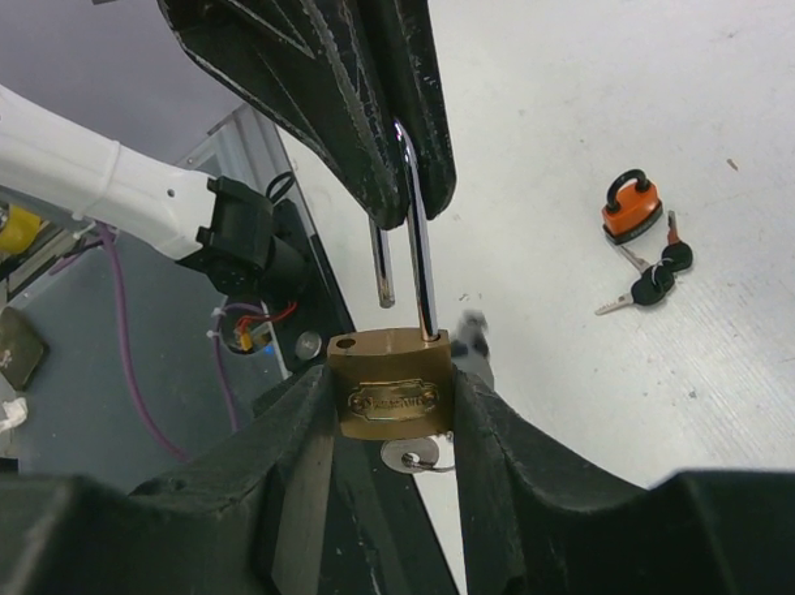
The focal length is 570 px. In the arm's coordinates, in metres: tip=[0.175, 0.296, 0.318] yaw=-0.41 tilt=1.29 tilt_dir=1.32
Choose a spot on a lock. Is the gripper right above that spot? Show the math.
Lock: pixel (391, 365)
Spot straight below the gripper: (393, 380)
Offset right in the image ≈ 0.007 m
Offset up in the image ≈ 0.000 m
Image right, in the arm's axes = (cos(yaw), sin(yaw)) = (cos(-0.41), sin(-0.41)) = (0.917, -0.399)
Image up, in the arm's axes = (-sin(yaw), cos(yaw)) = (0.399, 0.917)
Move = offset right × image right + offset up × image up = 0.007 × (0.917, -0.399) + 0.000 × (0.399, 0.917) = (0.006, -0.003) m
Target = tip + move = (0.175, 0.296) + (0.006, -0.003) = (0.181, 0.293) m
Distance to move = √(0.006² + (-0.003)²) = 0.007 m
Lined up (within 0.02 m)? 0.007 < 0.02, so yes
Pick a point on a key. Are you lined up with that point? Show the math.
Key: pixel (675, 253)
Spot straight below the gripper: (393, 380)
Offset right in the image ≈ 0.078 m
Offset up in the image ≈ 0.162 m
Image right, in the arm's axes = (cos(yaw), sin(yaw)) = (cos(-0.41), sin(-0.41)) = (0.917, -0.399)
Image up, in the arm's axes = (-sin(yaw), cos(yaw)) = (0.399, 0.917)
Move = offset right × image right + offset up × image up = 0.078 × (0.917, -0.399) + 0.162 × (0.399, 0.917) = (0.136, 0.117) m
Target = tip + move = (0.175, 0.296) + (0.136, 0.117) = (0.311, 0.413) m
Distance to move = √(0.136² + 0.117²) = 0.179 m
Lined up (within 0.02 m)? 0.179 ≥ 0.02, so no
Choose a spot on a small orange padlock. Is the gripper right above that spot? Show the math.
Small orange padlock: pixel (630, 214)
Spot straight below the gripper: (393, 380)
Offset right in the image ≈ 0.052 m
Offset up in the image ≈ 0.187 m
Image right, in the arm's axes = (cos(yaw), sin(yaw)) = (cos(-0.41), sin(-0.41)) = (0.917, -0.399)
Image up, in the arm's axes = (-sin(yaw), cos(yaw)) = (0.399, 0.917)
Move = offset right × image right + offset up × image up = 0.052 × (0.917, -0.399) + 0.187 × (0.399, 0.917) = (0.122, 0.151) m
Target = tip + move = (0.175, 0.296) + (0.122, 0.151) = (0.297, 0.447) m
Distance to move = √(0.122² + 0.151²) = 0.194 m
Lined up (within 0.02 m)? 0.194 ≥ 0.02, so no
